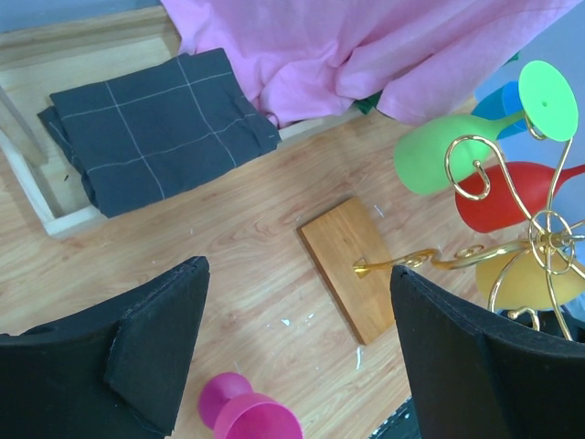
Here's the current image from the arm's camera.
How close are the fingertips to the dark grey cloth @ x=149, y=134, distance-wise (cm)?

38.5

